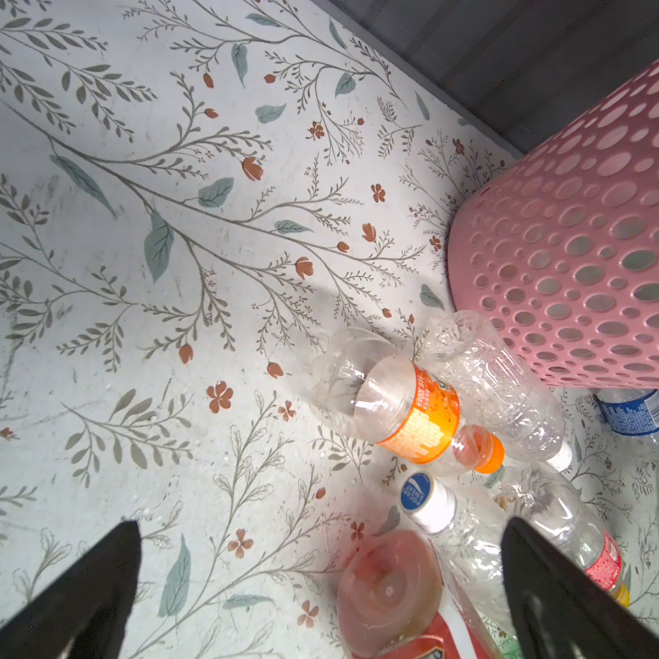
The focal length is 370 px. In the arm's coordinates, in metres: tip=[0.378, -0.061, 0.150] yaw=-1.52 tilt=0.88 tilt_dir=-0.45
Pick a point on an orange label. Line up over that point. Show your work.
Orange label: at (426, 431)
Where the gripper would land: (195, 489)
Offset right in the picture ≈ 0.125 m
Offset up in the picture ≈ 0.029 m
Picture right, in the arm's axes = (cos(yaw), sin(yaw)) = (cos(-1.52), sin(-1.52)) = (0.051, -0.999)
Picture up, in the arm's axes = (-sin(yaw), cos(yaw)) = (0.999, 0.051)
Move = offset right × picture right + offset up × picture up = 0.125 × (0.051, -0.999) + 0.029 × (0.999, 0.051) = (0.035, -0.123) m
Target = tip + move = (0.378, -0.061) + (0.035, -0.123) = (0.413, -0.184) m
Length of the move = √(0.035² + (-0.123)²) = 0.128 m
Lined up already (within 0.02 m)? 0.128 ≥ 0.02, so no
